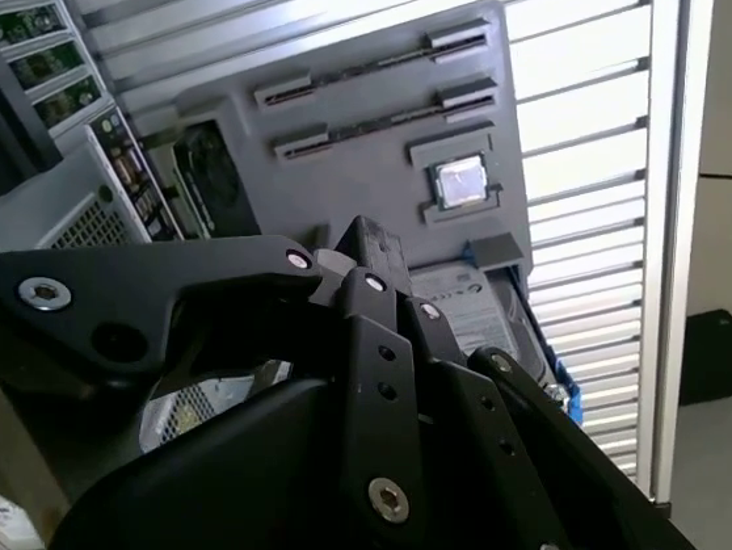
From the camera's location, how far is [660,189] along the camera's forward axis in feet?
1.26

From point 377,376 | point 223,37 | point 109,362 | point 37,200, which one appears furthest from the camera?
point 223,37

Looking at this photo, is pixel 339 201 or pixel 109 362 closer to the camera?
pixel 109 362

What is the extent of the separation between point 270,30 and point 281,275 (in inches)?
10.48

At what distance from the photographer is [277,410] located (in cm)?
7.7

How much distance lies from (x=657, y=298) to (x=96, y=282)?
462mm

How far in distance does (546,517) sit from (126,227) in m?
0.30

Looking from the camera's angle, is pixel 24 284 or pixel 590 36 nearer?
pixel 24 284

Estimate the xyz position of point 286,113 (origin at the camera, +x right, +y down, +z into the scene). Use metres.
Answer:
(-0.052, -0.106, 0.338)

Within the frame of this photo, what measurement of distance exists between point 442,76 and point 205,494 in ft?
1.03

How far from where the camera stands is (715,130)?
1.22m

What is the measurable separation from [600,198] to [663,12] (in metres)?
0.13

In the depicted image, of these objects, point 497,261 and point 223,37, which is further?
point 497,261

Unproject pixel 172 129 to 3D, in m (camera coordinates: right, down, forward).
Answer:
(-0.132, -0.099, 0.347)

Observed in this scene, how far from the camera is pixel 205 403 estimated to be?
0.40 m

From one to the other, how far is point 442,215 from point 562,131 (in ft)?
0.33

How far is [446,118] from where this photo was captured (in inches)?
13.34

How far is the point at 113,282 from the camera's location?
0.251ft

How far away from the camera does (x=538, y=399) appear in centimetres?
10.9

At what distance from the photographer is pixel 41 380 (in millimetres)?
63

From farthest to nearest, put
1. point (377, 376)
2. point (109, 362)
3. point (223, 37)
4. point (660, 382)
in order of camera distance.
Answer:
point (660, 382), point (223, 37), point (377, 376), point (109, 362)

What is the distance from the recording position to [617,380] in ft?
1.61

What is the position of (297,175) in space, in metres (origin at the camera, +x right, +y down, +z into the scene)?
(-0.048, -0.070, 0.360)
